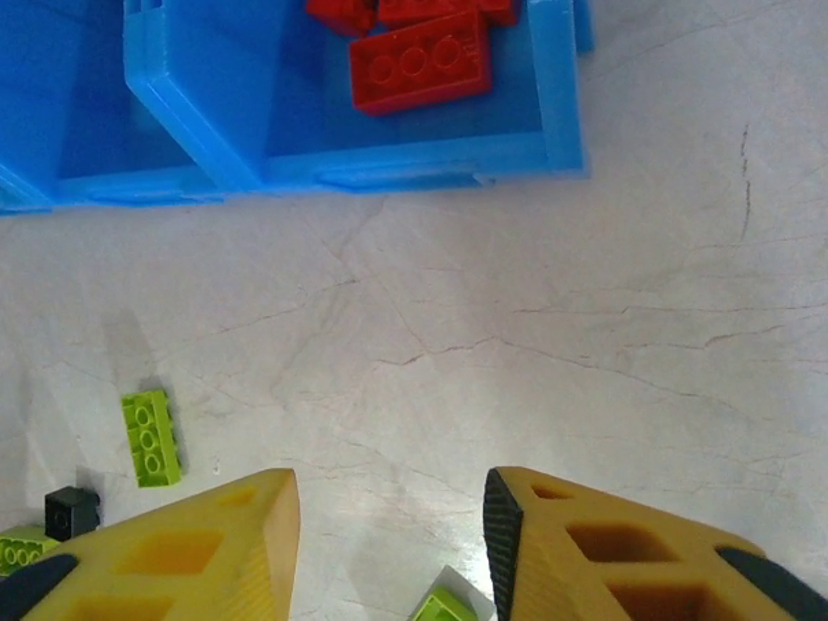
If the image were flipped left-to-right, on which side of the black cube at 71,508 would the red lego at 427,63 be, left or right?
(A) right
(B) left
(B)
Turned a quarter turn counterclockwise, would the red lego at 427,63 sit above the black cube at 71,508 in the picture?
(A) yes
(B) no
(A)
Under the convention that brightness falls off with distance from the lens in a depth image, which object shows up more brightly, the red lego at 427,63 or the lime-green lego at 151,442?
(A) the lime-green lego
(B) the red lego
(B)
Of the lime-green lego at 151,442 and the red lego at 427,63, is the lime-green lego at 151,442 the one that isn't nearer the camera?
(A) yes
(B) no
(A)
